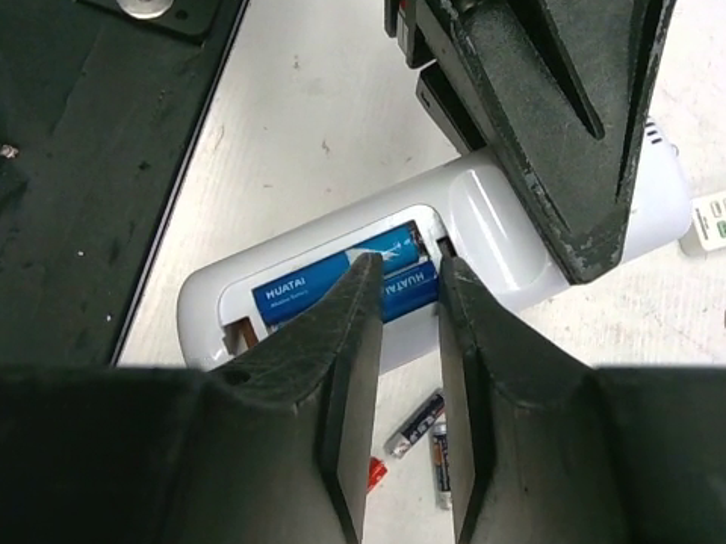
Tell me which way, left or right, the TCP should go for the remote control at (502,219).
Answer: right
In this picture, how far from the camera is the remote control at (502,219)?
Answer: 6.0in
